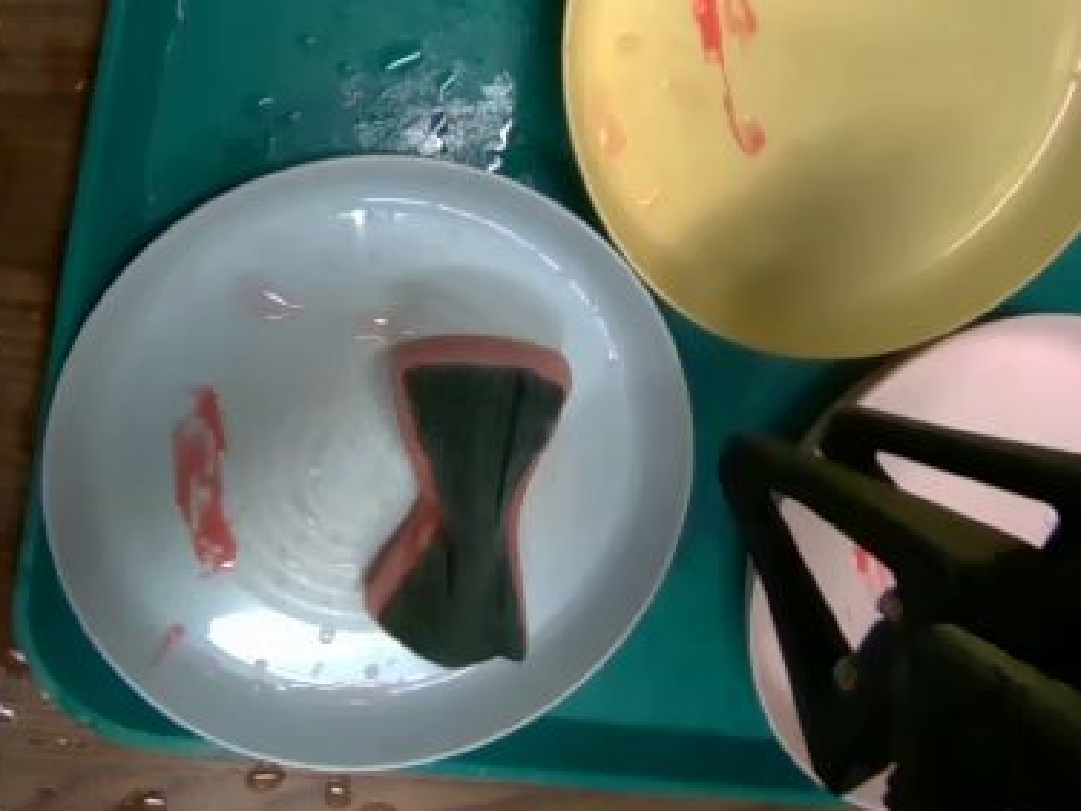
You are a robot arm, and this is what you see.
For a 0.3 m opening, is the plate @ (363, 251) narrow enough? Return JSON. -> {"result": true}
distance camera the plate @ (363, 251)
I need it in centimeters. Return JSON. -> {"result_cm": 26.6}
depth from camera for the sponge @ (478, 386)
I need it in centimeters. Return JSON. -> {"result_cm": 25.6}
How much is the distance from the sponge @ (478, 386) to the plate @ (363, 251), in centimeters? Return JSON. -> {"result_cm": 5.1}
